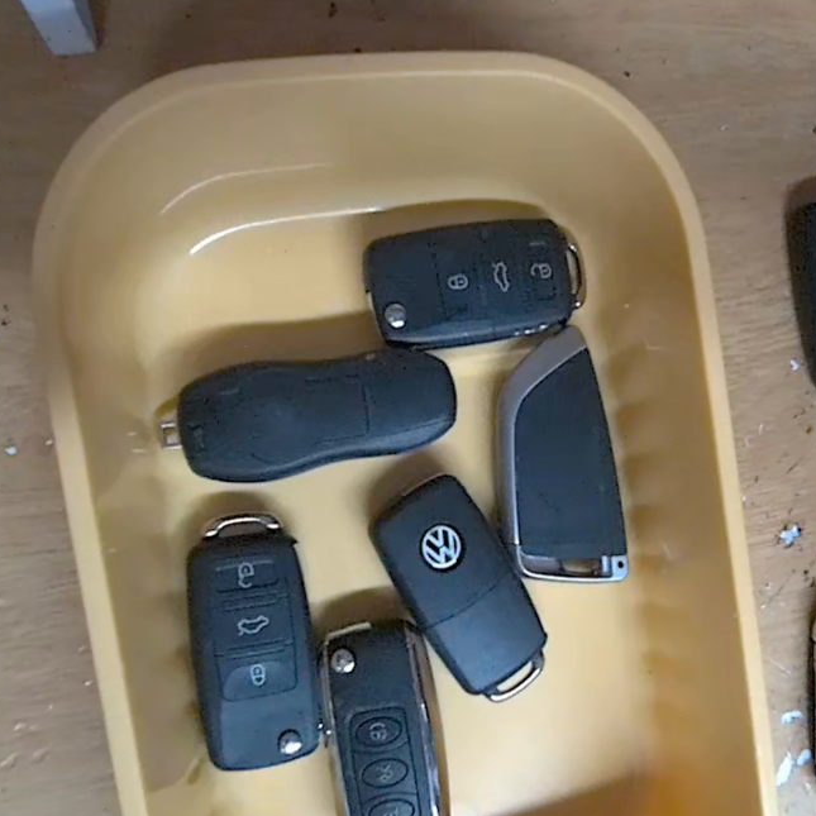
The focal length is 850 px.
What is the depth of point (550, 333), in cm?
28.2
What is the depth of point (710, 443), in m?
0.237
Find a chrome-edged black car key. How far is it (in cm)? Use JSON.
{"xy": [391, 787], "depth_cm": 25.7}
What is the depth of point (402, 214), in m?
0.265
